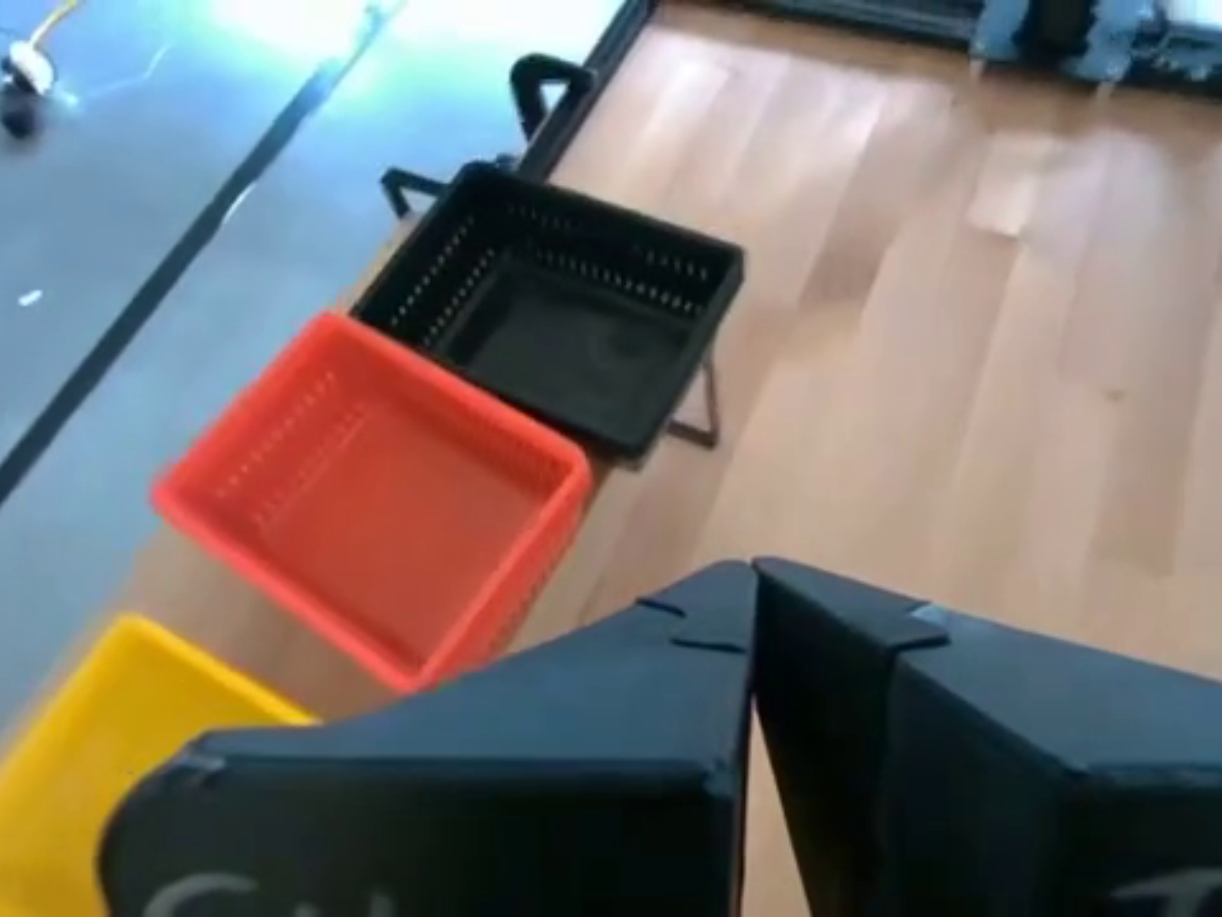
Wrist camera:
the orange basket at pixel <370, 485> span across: 152 millimetres.
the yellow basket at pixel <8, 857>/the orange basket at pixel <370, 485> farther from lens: The orange basket.
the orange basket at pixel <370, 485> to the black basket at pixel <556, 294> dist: 136 millimetres.
